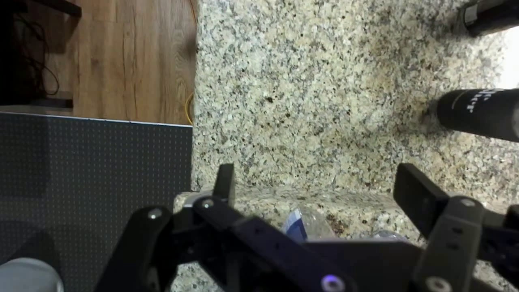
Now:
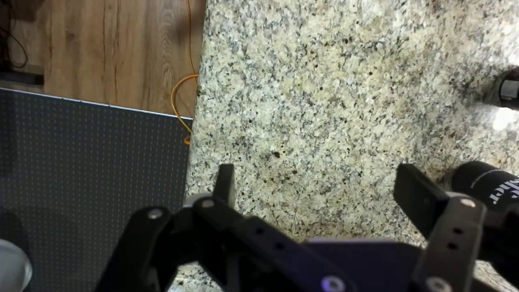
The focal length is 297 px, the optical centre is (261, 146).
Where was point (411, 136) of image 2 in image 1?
[390, 71]
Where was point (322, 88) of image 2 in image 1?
[302, 35]
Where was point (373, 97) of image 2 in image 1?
[349, 38]
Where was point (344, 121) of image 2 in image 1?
[327, 63]
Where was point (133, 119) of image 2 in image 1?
[152, 132]
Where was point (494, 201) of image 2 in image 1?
[471, 110]
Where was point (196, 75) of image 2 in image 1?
hidden
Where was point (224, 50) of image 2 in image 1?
[215, 10]
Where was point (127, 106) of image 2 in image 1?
[146, 121]
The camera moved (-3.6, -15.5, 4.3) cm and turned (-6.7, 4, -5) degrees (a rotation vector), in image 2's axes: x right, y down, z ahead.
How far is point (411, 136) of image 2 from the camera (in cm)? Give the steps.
Same point in image 1: (390, 71)
Lens distortion: small
Without the rotation = (390, 71) rotated by (6.7, -4, 5) degrees = (378, 46)
Disparity in y = 46 - 136 = -90 px
Pixels from centre = 46 - 146 = -100 px
Depth = (focal length · move down - pixels from centre · move ahead) / disparity = (297 · (-15.5) - (-100) · 4.3) / (-90) = (-4603.5 - (-430)) / (-90) = -4173.5 / (-90) = 46.4 cm
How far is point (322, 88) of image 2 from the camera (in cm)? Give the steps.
Same point in image 1: (302, 35)
Lens distortion: small
Without the rotation = (302, 35) rotated by (6.7, -4, 5) degrees = (294, -2)
Disparity in y = -2 - 88 = -90 px
Pixels from centre = -2 - 146 = -148 px
Depth = (focal length · move down - pixels from centre · move ahead) / disparity = (297 · (-15.5) - (-148) · 4.3) / (-90) = (-4603.5 - (-636.4)) / (-90) = -3967.1 / (-90) = 44.1 cm
